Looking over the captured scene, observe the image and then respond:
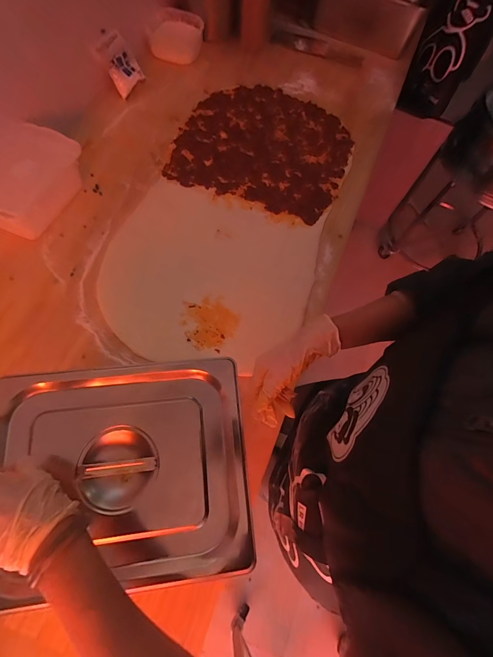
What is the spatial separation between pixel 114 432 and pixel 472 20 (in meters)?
2.099

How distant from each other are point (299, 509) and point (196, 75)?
135.8cm

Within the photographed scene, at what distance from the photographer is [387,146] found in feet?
4.792

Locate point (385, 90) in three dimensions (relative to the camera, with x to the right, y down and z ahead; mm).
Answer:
(512, -875, 1155)

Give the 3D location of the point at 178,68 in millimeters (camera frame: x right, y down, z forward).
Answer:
(-237, -904, 1094)

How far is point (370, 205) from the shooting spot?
178.8 centimetres

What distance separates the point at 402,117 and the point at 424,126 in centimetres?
15.2

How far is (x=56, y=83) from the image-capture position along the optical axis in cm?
93.5

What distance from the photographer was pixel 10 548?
28.7cm

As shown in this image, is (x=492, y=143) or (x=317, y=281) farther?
(x=492, y=143)

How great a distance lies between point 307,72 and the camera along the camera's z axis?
1221mm

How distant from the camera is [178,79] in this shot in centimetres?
108.8

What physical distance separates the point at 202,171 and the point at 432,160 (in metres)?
1.329

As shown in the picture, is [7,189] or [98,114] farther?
[98,114]

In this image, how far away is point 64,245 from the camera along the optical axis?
75.2cm

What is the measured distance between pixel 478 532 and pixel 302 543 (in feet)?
1.325

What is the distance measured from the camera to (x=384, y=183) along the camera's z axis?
5.511ft

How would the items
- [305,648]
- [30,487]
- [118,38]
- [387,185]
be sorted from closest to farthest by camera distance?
[30,487]
[118,38]
[305,648]
[387,185]

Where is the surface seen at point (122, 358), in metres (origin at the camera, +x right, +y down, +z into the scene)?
(-0.256, 0.061, 0.649)

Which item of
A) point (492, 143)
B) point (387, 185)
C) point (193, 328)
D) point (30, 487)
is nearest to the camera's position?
point (30, 487)

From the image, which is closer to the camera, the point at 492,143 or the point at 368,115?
the point at 368,115

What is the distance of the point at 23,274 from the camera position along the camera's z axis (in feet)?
2.331

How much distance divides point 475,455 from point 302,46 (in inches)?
74.94
